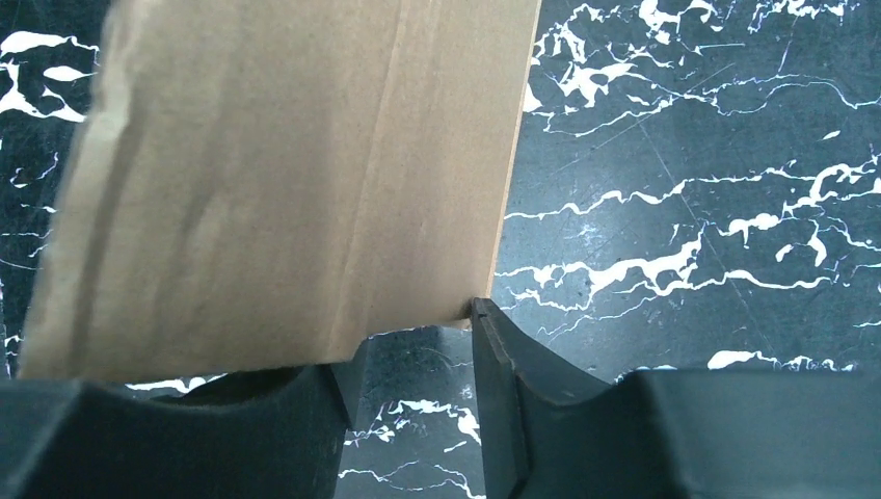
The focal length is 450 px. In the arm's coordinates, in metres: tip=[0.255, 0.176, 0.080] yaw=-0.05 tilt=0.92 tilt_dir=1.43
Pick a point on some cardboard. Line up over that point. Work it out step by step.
Cardboard: at (276, 224)
Where the gripper would land: (417, 307)
Gap right in the picture ≈ -0.031 m
Gap up in the picture ≈ 0.020 m
Picture right, in the arm's axes = (cos(yaw), sin(yaw)) = (cos(-0.05), sin(-0.05)) = (0.999, -0.050)
Picture up, in the arm's axes = (-sin(yaw), cos(yaw)) = (0.050, 0.999)
Move = gap right * picture right + gap up * picture up = -0.031 * (0.999, -0.050) + 0.020 * (0.050, 0.999) = (-0.030, 0.022) m
New position = tip + move = (0.255, 0.176) + (-0.030, 0.022) = (0.225, 0.198) m
Length of the move = sqrt((-0.030)^2 + 0.022^2) = 0.037 m
Lined up before the move (within 0.02 m)? 0.037 >= 0.02, so no
